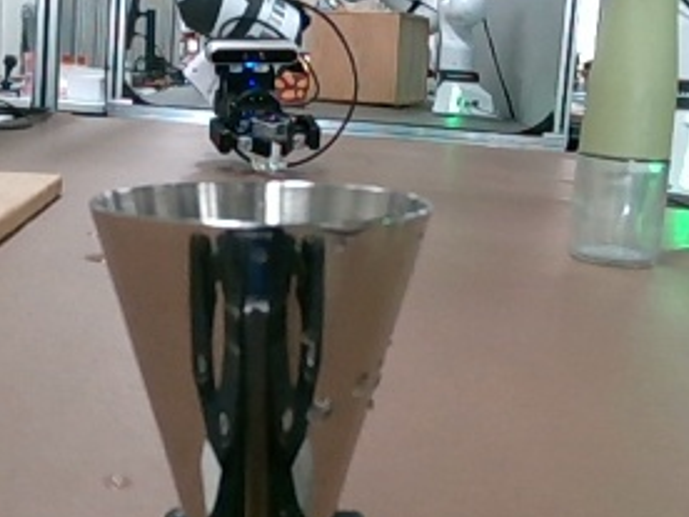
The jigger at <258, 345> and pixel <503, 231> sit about 78.0 centimetres from each other.
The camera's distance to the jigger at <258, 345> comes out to 11.9 centimetres.
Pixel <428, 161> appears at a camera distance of 151.3 centimetres.
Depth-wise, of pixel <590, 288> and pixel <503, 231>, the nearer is pixel <590, 288>.
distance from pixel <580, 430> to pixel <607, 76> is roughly 42.7 centimetres
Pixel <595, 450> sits 37.3 centimetres from the camera.
